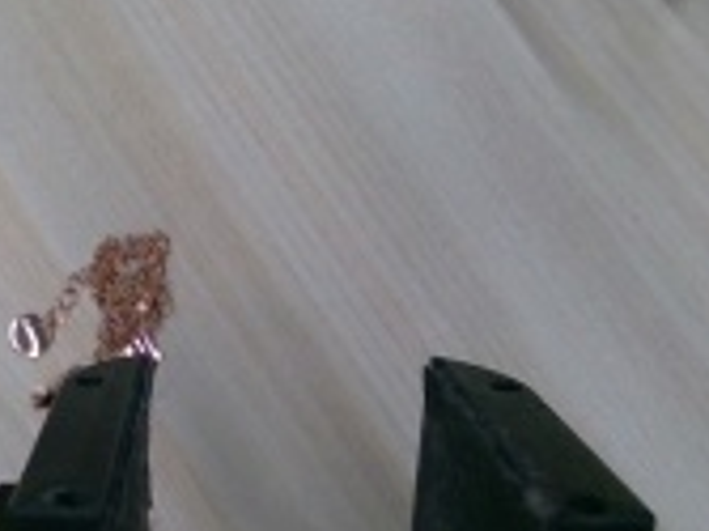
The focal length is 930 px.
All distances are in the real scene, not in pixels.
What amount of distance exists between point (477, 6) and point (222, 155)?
5.1 cm

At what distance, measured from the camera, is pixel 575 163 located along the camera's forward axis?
0.548 feet

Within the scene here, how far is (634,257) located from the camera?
166mm

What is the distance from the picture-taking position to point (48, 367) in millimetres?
148

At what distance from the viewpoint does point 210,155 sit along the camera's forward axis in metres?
0.158

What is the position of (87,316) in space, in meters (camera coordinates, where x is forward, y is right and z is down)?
(0.150, -0.045, 0.008)

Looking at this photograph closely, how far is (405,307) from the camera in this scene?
0.521 feet

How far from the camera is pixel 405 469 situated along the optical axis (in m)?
0.154

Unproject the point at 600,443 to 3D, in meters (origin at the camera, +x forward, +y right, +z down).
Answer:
(0.160, 0.040, 0.030)

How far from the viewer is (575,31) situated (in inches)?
6.73

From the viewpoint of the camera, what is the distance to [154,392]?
15.0 cm

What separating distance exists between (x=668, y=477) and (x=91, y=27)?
123 millimetres

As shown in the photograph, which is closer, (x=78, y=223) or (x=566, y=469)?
(x=566, y=469)

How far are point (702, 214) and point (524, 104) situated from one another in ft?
0.115

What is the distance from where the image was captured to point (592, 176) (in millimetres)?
167

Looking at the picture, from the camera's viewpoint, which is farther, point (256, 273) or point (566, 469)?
point (256, 273)

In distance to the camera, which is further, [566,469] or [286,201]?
[286,201]

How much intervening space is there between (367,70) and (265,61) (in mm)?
17

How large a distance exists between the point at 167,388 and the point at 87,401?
0.062m

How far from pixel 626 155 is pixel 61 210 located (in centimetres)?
9.6

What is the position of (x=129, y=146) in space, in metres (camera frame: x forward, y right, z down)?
(0.157, -0.039, -0.020)
